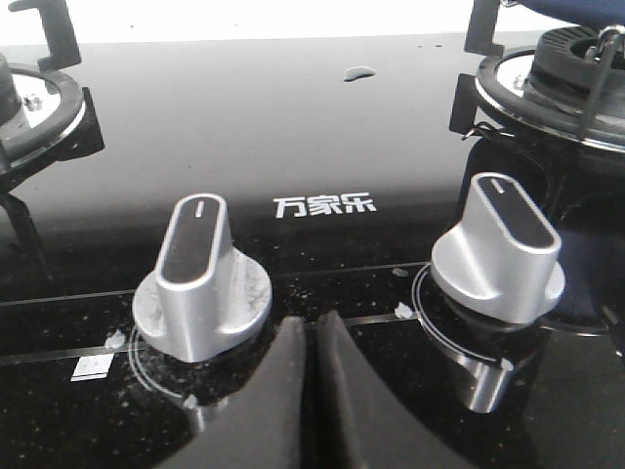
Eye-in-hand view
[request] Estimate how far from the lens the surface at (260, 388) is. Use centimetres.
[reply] Around 7.9 centimetres.
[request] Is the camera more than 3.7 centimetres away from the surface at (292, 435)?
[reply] Yes.
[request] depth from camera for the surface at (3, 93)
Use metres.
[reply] Around 0.294 metres.
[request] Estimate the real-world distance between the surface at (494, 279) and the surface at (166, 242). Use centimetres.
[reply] Around 9.9 centimetres.
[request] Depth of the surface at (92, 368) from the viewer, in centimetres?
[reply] Around 15.8 centimetres.
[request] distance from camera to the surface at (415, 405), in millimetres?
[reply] Around 146 millimetres.
